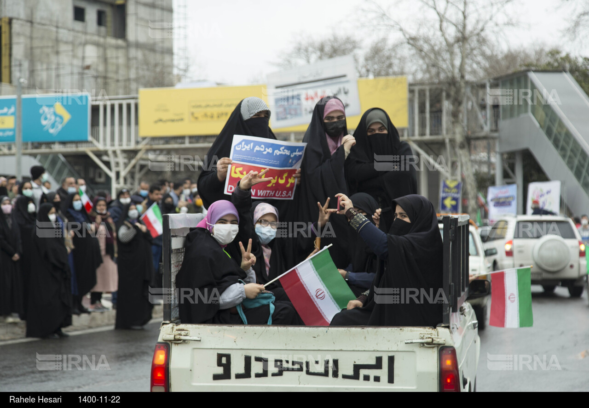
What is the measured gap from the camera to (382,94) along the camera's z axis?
28859 millimetres

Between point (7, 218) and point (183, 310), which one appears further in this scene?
point (7, 218)

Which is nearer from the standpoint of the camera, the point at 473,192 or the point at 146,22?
the point at 473,192

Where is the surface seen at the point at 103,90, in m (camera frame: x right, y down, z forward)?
(-12.41, -7.41, 43.41)

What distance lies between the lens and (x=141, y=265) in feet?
32.7

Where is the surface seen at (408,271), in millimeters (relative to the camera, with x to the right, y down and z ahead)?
(628, 370, 3662)

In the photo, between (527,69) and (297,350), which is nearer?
(297,350)

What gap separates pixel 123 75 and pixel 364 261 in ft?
152

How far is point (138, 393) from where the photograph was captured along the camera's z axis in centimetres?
575

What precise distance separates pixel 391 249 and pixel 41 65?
148 feet

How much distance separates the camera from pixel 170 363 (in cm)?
347

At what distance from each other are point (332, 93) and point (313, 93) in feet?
3.65

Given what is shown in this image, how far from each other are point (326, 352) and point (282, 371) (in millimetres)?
248

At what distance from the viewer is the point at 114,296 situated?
1201 centimetres

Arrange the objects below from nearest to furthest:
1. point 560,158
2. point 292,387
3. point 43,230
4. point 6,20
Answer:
point 292,387
point 43,230
point 560,158
point 6,20

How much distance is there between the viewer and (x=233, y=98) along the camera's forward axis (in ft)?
101

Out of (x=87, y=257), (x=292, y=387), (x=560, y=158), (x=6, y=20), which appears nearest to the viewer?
(x=292, y=387)

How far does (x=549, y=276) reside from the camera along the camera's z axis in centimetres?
1367

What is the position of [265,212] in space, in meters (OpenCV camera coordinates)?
(-0.20, 0.06, 4.61)

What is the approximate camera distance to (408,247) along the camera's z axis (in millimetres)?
3652

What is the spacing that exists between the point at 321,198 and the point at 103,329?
5.98 metres

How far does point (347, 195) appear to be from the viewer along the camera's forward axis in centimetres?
501

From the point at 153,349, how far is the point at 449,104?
24269mm
